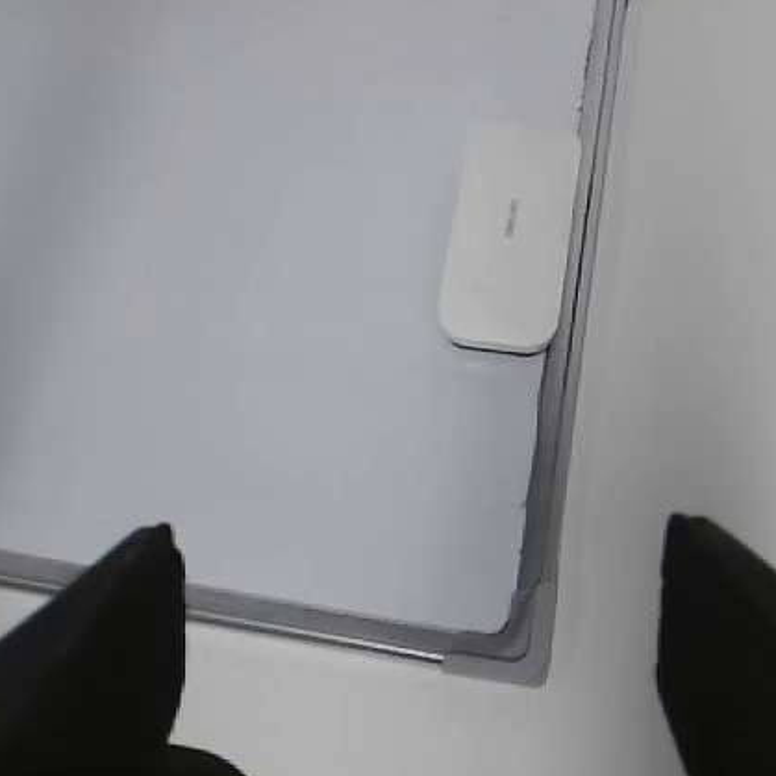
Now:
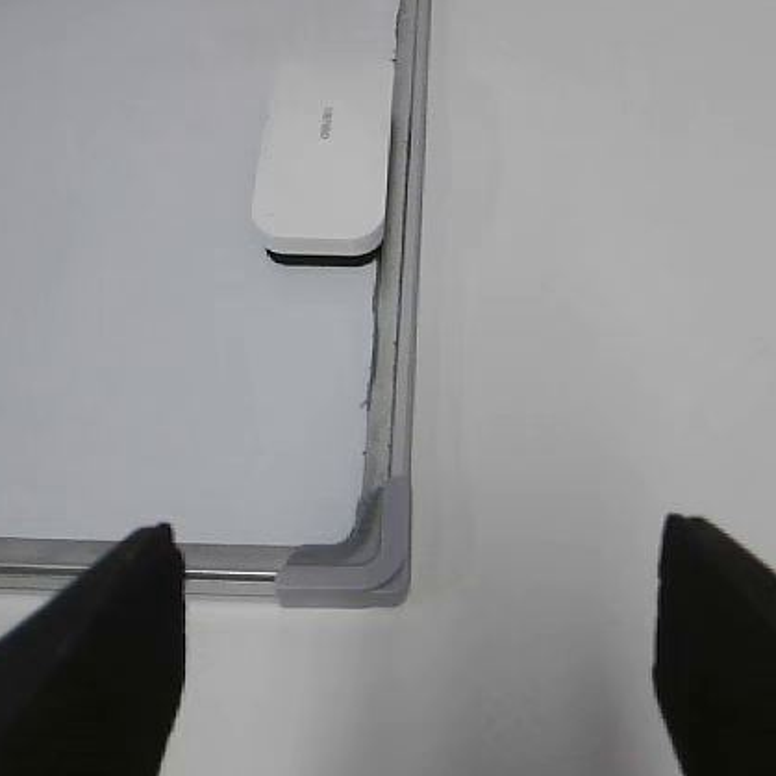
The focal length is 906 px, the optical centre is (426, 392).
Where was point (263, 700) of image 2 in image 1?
[428, 752]
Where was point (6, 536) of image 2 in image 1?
[237, 588]
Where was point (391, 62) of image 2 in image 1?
[577, 112]
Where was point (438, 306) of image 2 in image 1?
[595, 401]
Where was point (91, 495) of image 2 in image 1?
[300, 560]
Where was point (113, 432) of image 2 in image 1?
[317, 503]
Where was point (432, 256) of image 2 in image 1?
[595, 345]
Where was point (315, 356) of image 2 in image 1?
[484, 448]
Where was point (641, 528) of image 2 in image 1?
hidden
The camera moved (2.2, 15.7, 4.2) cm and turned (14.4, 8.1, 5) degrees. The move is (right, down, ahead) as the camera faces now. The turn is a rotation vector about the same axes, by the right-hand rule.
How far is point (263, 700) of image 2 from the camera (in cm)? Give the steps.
In image 1: (428, 752)
Lens distortion: small
With the camera's turn undone = (428, 752) rotated by (-14.4, -8.1, -5) degrees = (337, 1061)
Shift in y = 1061 − 700 = 361 px
Pixels from centre = 1061 − 392 = 669 px
Depth = (focal length × move down − pixels from centre × move ahead) ÷ shift = (906 × 15.7 − 669 × 4.2) ÷ 361 = (14224.2 − 2809.8) ÷ 361 = 11414.4 ÷ 361 = 31.6 cm
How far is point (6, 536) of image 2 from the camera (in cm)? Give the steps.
In image 1: (237, 588)
Lens distortion: small
With the camera's turn undone = (237, 588) rotated by (-14.4, -8.1, -5) degrees = (103, 885)
Shift in y = 885 − 536 = 349 px
Pixels from centre = 885 − 392 = 493 px
Depth = (focal length × move down − pixels from centre × move ahead) ÷ shift = (906 × 15.7 − 493 × 4.2) ÷ 349 = (14224.2 − 2070.6) ÷ 349 = 12153.6 ÷ 349 = 34.8 cm
